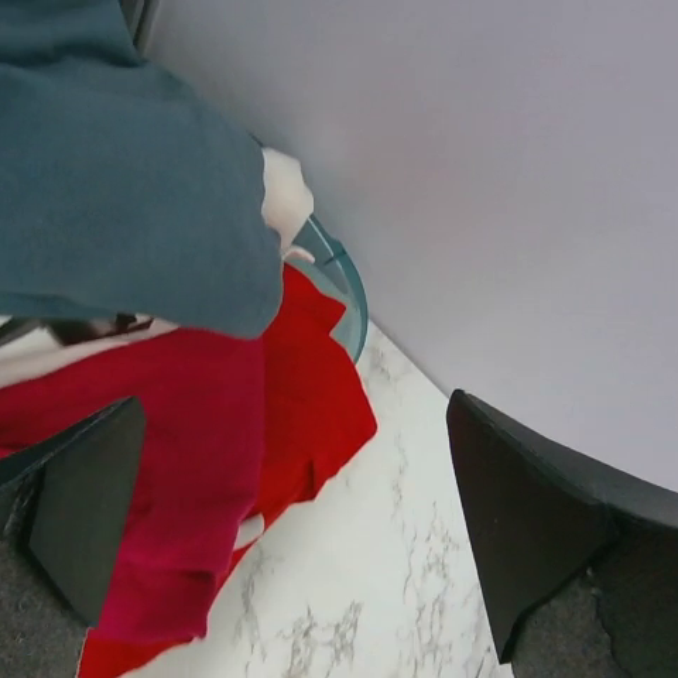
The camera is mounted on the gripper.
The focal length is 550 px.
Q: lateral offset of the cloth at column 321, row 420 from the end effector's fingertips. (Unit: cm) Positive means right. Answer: 1.8
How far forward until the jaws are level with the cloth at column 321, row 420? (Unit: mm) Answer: 128
